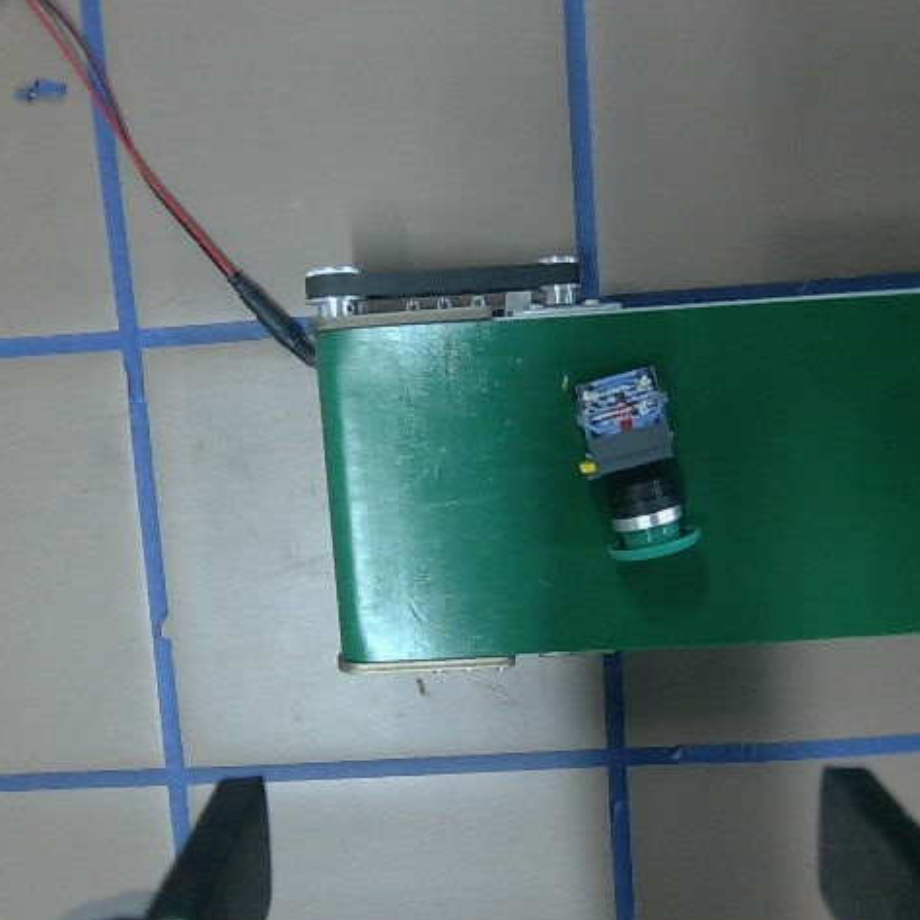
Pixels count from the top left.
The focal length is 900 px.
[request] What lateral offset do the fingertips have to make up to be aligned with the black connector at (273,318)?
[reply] Left: 11.3 centimetres
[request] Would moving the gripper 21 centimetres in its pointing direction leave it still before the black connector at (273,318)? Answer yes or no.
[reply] Yes
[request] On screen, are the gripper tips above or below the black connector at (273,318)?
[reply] Below
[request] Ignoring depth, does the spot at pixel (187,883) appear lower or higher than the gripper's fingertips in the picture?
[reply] Lower
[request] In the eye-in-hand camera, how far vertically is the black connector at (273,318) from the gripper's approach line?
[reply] Up: 10.0 centimetres
